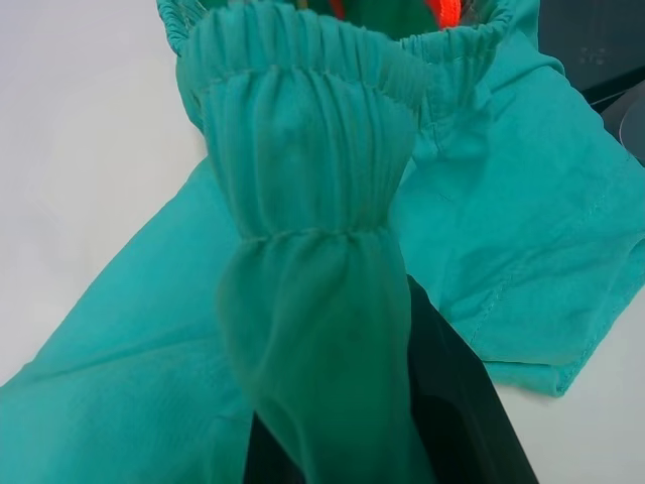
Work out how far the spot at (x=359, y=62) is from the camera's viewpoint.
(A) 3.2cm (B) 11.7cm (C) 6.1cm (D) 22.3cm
(C)
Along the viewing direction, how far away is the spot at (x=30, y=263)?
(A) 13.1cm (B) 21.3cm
(B)
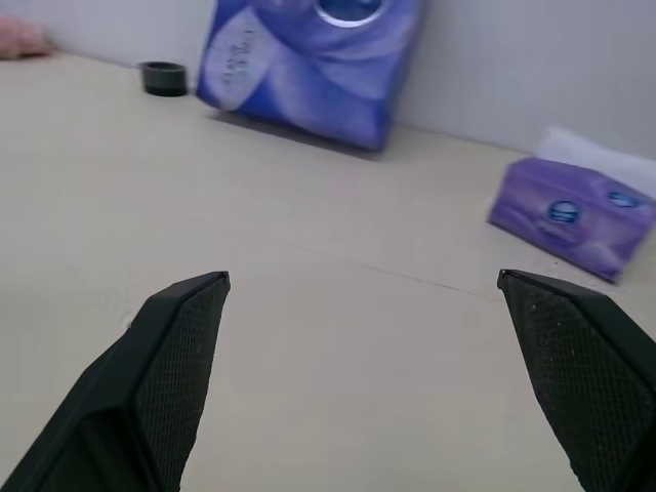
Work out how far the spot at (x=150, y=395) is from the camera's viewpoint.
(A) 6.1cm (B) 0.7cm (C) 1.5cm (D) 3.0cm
(A)
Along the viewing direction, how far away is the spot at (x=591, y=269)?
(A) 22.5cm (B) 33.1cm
(B)
